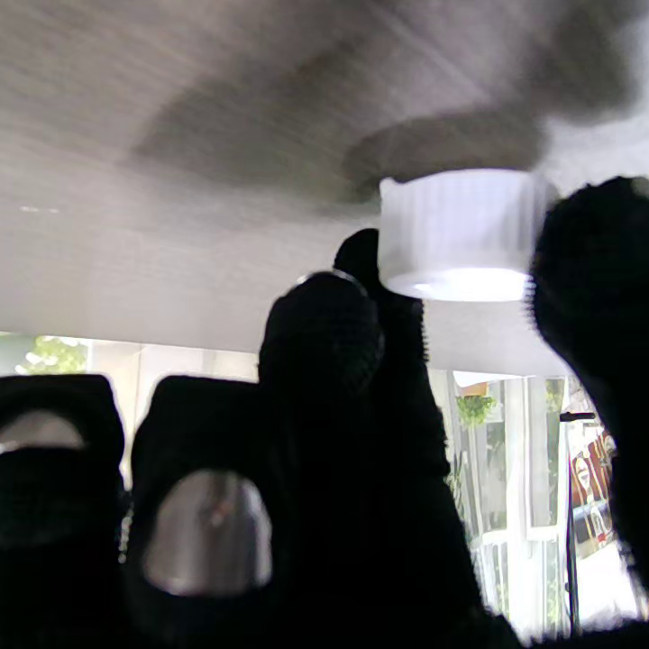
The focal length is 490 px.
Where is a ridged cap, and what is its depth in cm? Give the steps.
Position in the image: (461, 236)
Endpoints: (380, 234), (538, 236)
Size in the image = sqrt((538 - 380)**2 + (236 - 234)**2) = 158 px
True size ~ 2.5 cm
Depth = focal length * true size / size in the image = 490 * 2.5 / 158 = 7.8 cm
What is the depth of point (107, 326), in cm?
32.7
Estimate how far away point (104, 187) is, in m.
0.095
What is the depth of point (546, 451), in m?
1.070
